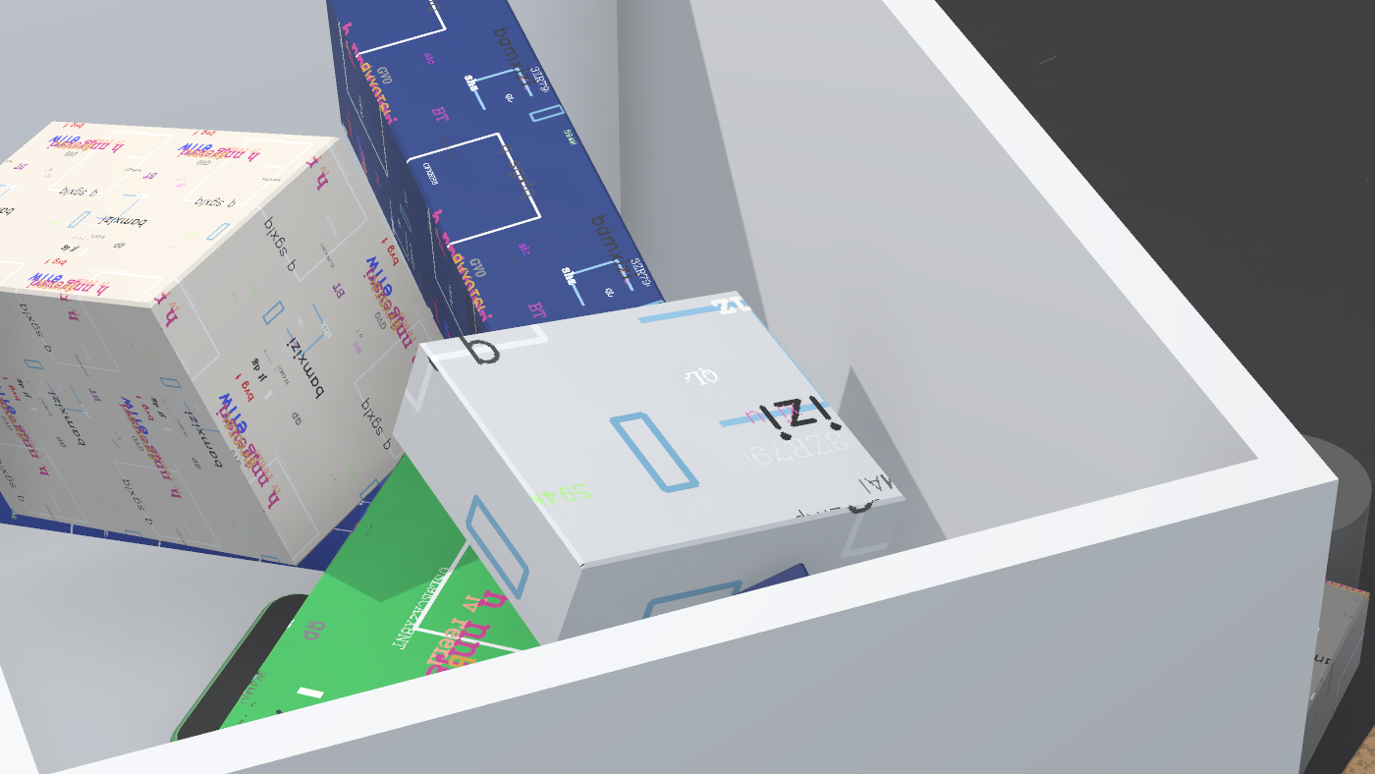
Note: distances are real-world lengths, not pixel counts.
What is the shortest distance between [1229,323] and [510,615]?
0.379m

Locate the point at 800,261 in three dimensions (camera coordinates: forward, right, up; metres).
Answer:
(0.920, 0.029, 0.032)

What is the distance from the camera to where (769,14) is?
0.899m

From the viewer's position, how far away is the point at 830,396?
0.922 meters

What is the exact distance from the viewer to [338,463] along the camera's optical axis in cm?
82.2

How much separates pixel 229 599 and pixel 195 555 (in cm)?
2.2

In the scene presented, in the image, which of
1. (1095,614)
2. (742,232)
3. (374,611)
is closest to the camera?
(1095,614)

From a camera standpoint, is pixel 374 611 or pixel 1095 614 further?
pixel 374 611

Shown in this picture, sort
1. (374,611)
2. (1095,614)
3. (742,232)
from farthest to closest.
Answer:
(742,232), (374,611), (1095,614)

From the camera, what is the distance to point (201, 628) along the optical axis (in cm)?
98.1

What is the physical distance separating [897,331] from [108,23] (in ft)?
0.792

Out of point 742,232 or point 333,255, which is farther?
point 742,232

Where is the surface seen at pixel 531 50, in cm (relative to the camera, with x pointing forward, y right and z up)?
(86.3, -3.7, 8.0)

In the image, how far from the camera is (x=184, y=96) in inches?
38.74

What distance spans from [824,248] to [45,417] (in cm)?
19.7

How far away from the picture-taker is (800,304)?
927 millimetres

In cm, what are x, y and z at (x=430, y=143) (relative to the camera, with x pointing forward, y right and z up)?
(84.3, -6.0, 5.7)

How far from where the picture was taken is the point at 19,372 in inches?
33.05

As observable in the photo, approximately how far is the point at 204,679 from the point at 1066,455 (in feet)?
0.939

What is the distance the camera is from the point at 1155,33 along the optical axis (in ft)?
4.013

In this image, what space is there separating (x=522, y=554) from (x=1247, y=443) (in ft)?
0.495

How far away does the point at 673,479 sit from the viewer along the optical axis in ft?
2.463
